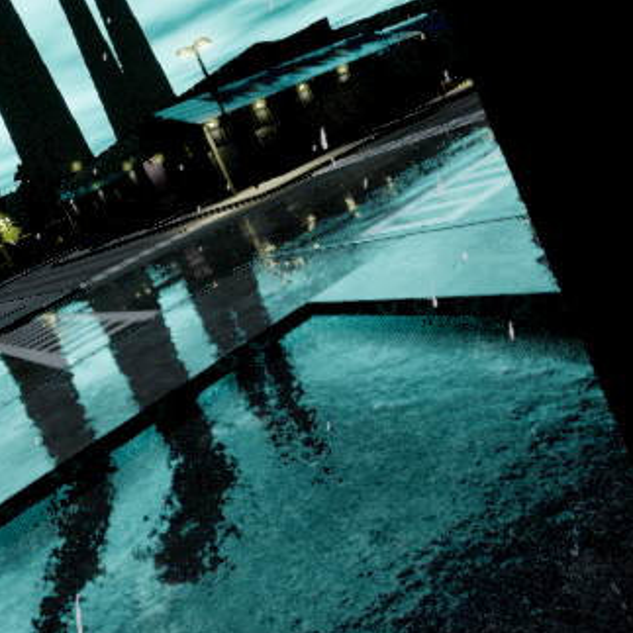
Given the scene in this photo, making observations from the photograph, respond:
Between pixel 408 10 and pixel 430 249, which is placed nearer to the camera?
pixel 430 249

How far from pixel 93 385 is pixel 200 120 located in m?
33.7

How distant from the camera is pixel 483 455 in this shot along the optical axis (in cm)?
548

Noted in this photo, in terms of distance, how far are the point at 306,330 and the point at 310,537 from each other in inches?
201

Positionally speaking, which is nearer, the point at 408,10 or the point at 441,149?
the point at 441,149

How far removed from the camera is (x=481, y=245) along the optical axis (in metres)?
8.96

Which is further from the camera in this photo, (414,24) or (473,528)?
(414,24)

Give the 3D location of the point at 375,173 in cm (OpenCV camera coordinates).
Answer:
(215, -544, 2356)

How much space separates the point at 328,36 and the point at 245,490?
55081 mm

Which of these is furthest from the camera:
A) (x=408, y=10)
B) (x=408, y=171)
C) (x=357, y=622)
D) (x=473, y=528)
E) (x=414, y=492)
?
(x=408, y=10)

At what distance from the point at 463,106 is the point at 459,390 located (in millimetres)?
31302

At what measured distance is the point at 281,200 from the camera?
94.5 feet

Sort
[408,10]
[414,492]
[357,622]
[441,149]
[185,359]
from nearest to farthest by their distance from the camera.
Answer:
[357,622] < [414,492] < [185,359] < [441,149] < [408,10]

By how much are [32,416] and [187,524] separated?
5.30 m

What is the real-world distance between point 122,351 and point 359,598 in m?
8.46

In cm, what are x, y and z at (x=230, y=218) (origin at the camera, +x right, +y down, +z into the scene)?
(-442, -506, 3139)

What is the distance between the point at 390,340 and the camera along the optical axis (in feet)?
27.7

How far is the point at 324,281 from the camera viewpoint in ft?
34.9

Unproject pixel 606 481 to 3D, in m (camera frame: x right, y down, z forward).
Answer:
(1.86, 1.03, 4.73)

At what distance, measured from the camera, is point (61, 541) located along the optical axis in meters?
6.70

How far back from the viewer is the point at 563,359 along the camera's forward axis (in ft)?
20.9

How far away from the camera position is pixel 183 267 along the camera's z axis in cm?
2158

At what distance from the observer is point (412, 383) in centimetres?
711
